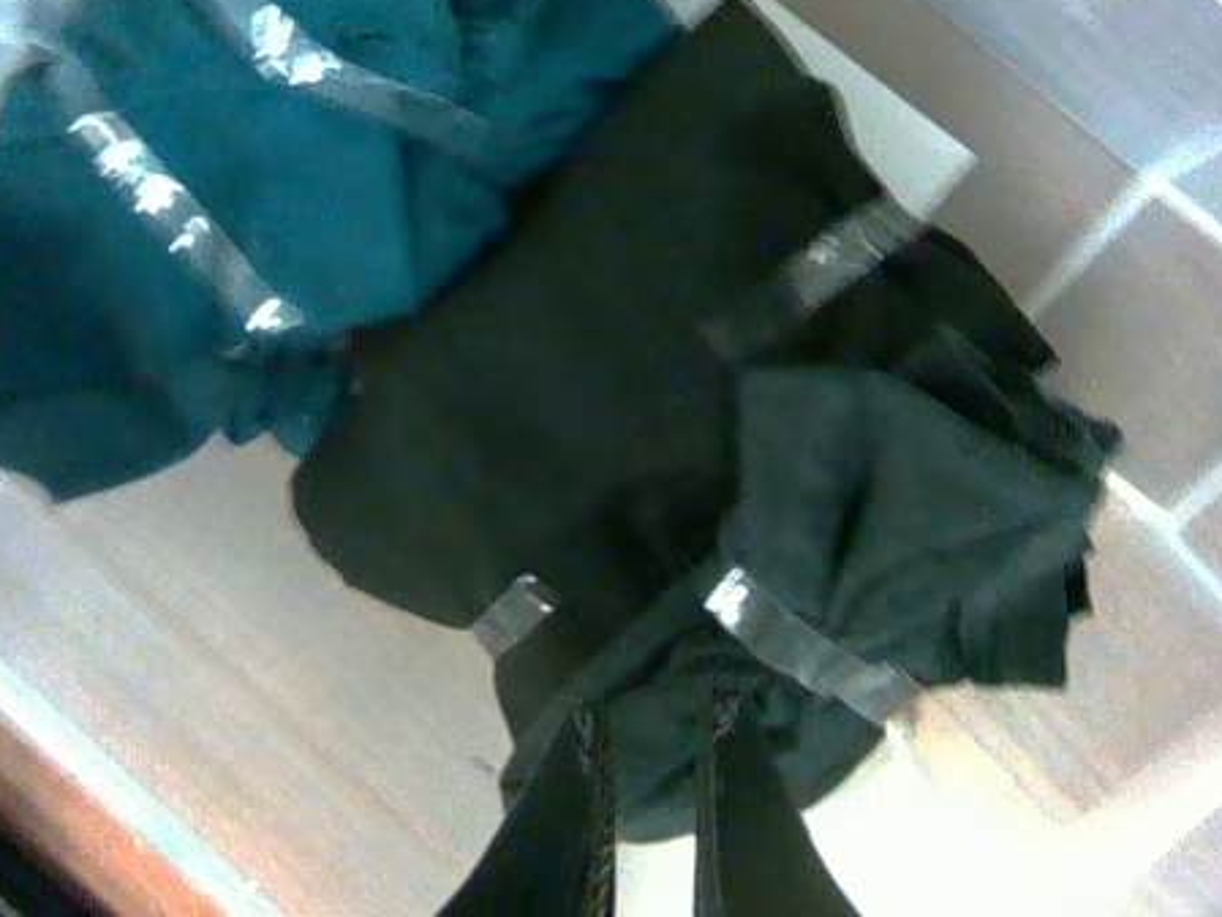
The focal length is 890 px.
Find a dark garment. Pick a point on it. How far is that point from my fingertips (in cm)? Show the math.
Where the fingertips would meet: pixel (616, 748), depth ≈ 9.5 cm
Dark garment: pixel (85, 371), depth ≈ 25.0 cm
Forward = object depth - fingertip depth = 25.0 - 9.5 = 15.5 cm
Right of the fingertips ≈ -15.1 cm
Down from the fingertips ≈ -5.0 cm
Total distance = √(forward² + right² + down²) = √(15.5² + (-15.1)² + (-5.0)²) = 22.2 cm
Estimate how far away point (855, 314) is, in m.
0.220
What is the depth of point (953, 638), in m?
0.210
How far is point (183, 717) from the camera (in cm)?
35.2
